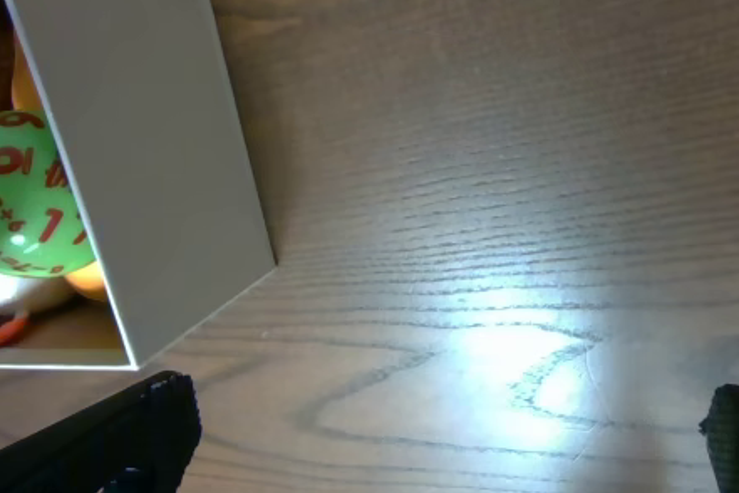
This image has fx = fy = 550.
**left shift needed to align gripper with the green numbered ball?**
Yes.

